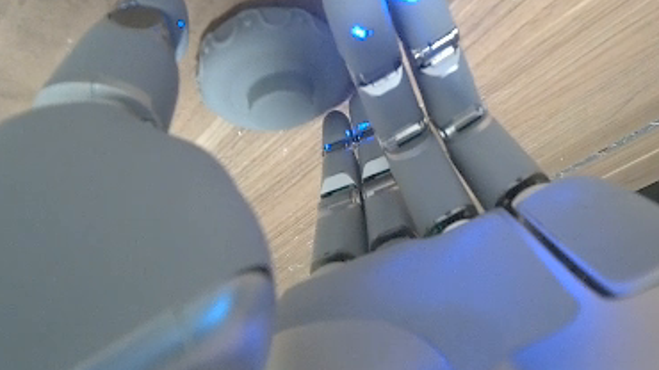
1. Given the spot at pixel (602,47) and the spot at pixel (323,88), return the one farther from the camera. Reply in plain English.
The spot at pixel (602,47) lies farther out.
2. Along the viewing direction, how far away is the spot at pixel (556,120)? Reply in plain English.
Its depth is about 280 millimeters.
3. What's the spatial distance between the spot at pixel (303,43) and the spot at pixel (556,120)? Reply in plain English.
Just about 226 millimeters.
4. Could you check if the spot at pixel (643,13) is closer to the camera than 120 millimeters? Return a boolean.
false
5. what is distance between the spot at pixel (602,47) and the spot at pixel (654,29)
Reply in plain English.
I get 32 millimeters.
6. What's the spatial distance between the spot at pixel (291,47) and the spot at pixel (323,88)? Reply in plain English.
~22 millimeters
